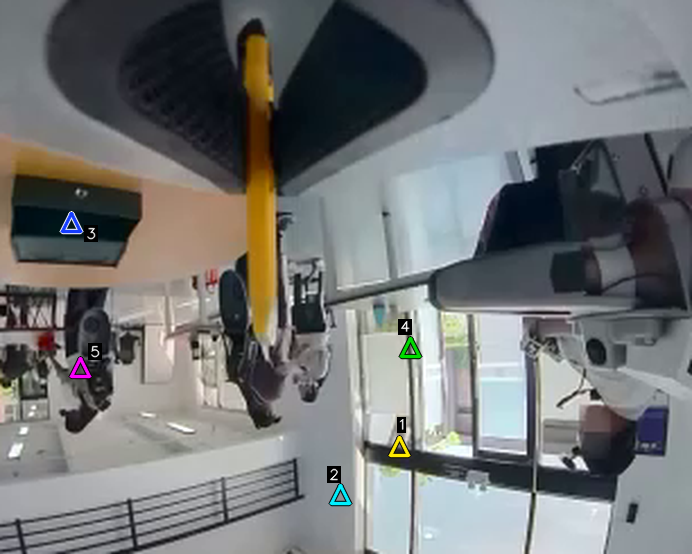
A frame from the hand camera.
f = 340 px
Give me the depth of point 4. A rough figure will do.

15 feet

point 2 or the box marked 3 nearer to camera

The box marked 3

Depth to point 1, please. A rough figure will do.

15 feet

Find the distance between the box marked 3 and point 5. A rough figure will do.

8 feet

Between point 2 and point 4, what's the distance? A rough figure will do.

8 feet

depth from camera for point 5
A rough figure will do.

7 feet

